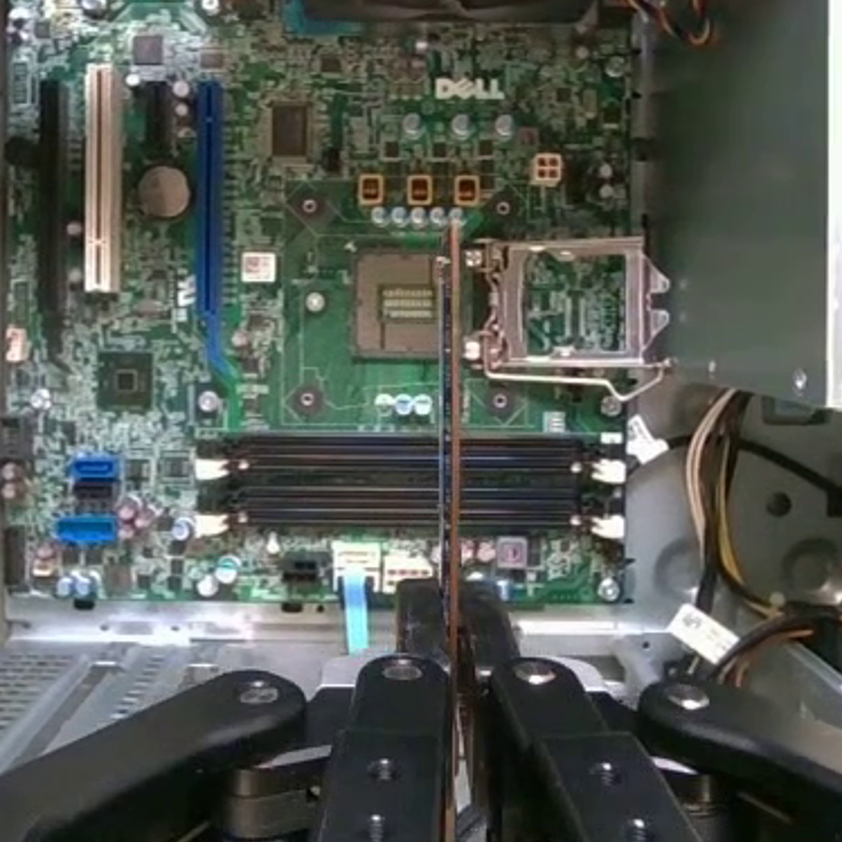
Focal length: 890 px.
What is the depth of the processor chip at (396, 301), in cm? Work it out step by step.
Actual size ≈ 4.0 cm
Opposite edges: (396, 253), (396, 356)
Apparent size = 356 - 253 = 103 px
Depth = focal length · actual size / apparent size = 890 · 4.0 / 103 = 34.6 cm
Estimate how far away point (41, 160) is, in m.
0.34
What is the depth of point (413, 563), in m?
0.34
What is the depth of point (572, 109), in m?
0.35
